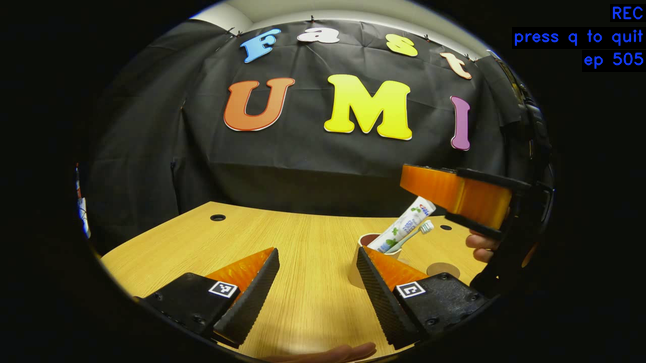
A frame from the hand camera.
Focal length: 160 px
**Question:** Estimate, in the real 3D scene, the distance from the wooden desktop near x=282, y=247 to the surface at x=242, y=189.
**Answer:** Around 36 centimetres

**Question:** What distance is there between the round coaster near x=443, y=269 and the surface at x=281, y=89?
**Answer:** Around 83 centimetres

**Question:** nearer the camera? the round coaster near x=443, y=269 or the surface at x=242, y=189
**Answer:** The round coaster near x=443, y=269

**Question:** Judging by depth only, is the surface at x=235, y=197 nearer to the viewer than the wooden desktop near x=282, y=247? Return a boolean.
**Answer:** False

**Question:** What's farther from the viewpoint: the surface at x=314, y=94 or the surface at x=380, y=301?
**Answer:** The surface at x=314, y=94

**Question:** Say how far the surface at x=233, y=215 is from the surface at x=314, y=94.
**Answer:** Around 58 centimetres

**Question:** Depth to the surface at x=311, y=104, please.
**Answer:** Around 54 centimetres

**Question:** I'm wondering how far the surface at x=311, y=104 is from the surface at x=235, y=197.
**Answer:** Around 51 centimetres

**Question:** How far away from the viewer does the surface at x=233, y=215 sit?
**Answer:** Around 48 centimetres

